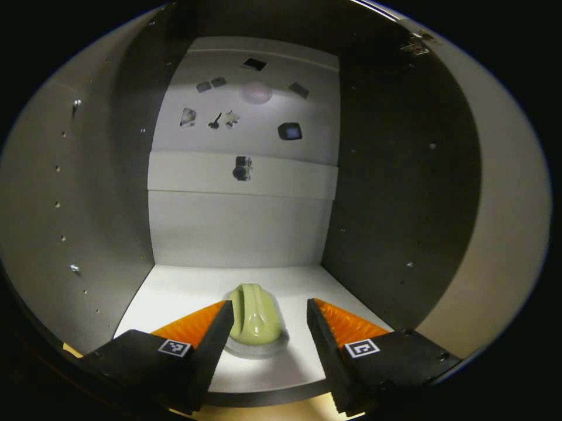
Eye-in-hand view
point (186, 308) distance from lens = 0.206 m.
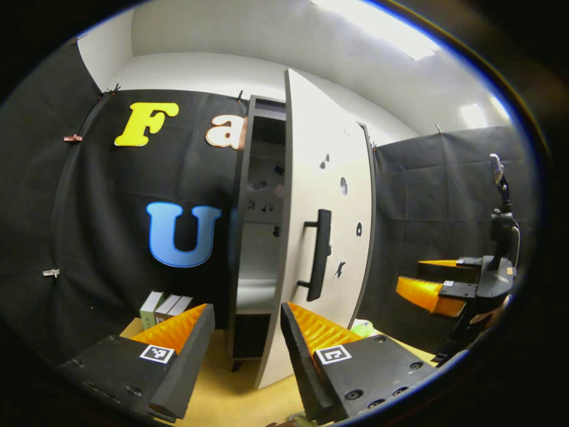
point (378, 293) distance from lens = 1.058 m.
